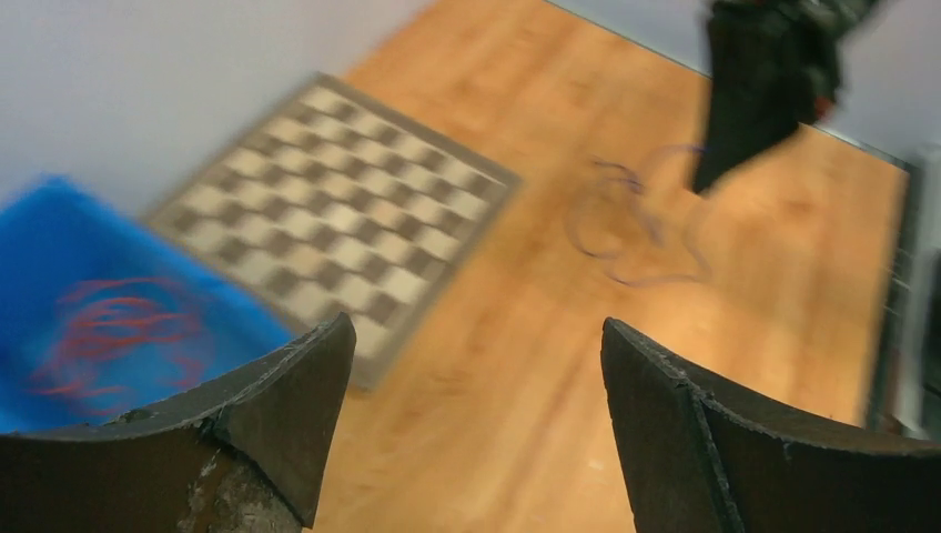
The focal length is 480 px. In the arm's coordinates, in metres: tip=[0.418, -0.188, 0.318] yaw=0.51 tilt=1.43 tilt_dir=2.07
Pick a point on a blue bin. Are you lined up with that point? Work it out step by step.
Blue bin: at (70, 243)
Where the gripper would land if lowered straight down: (457, 473)
Offset right in the picture ≈ -0.335 m
Offset up in the picture ≈ 0.165 m
Picture right, in the arm's axes = (cos(yaw), sin(yaw)) = (cos(0.51), sin(0.51)) = (0.873, 0.488)
Picture up, in the arm's axes = (-sin(yaw), cos(yaw)) = (-0.488, 0.873)
Move = offset right * picture right + offset up * picture up = -0.335 * (0.873, 0.488) + 0.165 * (-0.488, 0.873) = (-0.373, -0.019) m
New position = tip + move = (0.418, -0.188) + (-0.373, -0.019) = (0.045, -0.207) m
Distance to move = sqrt((-0.373)^2 + (-0.019)^2) = 0.373 m
Lined up (within 0.02 m)? 0.373 >= 0.02, so no
